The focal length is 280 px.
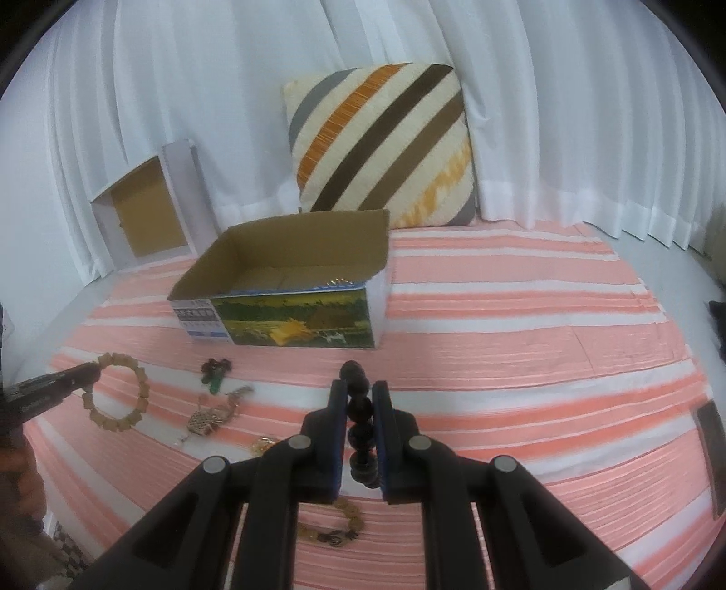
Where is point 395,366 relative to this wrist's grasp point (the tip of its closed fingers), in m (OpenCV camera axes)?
(0.039, 0.018, 0.157)

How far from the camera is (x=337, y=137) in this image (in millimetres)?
482

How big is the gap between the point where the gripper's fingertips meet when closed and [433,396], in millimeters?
145

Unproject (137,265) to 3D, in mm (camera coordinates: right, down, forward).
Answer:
(-755, -164, 728)

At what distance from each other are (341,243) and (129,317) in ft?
1.619

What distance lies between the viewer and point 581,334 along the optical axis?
267 millimetres

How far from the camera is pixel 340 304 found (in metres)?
0.274

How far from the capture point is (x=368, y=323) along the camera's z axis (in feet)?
0.936

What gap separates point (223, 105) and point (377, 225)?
50.8cm

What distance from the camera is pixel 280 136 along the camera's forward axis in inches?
21.33

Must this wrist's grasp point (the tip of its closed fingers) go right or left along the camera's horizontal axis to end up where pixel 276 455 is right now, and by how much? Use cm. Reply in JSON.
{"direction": "left", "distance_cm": 2.3}

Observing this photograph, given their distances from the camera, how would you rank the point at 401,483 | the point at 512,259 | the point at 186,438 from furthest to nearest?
the point at 512,259, the point at 186,438, the point at 401,483

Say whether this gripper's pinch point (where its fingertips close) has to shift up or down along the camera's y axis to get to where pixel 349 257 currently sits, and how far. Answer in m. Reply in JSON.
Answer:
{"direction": "up", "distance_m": 0.129}

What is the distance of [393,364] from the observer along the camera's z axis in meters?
0.288

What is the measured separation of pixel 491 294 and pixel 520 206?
304mm

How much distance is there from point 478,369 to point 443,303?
0.384ft

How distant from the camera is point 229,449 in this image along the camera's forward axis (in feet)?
0.740

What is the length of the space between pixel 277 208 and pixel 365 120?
0.303 metres

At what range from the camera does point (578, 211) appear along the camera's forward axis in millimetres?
498

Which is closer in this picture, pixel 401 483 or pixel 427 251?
pixel 401 483

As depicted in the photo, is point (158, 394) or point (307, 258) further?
point (307, 258)

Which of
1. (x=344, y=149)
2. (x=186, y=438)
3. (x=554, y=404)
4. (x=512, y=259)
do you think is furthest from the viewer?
(x=344, y=149)

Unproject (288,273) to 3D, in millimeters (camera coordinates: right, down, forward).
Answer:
(-119, -69, 470)

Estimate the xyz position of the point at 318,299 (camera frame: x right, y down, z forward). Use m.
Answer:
(-0.038, -0.014, 0.273)

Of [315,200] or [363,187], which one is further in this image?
[315,200]

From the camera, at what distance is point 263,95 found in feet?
1.535

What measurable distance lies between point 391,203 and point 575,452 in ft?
1.698
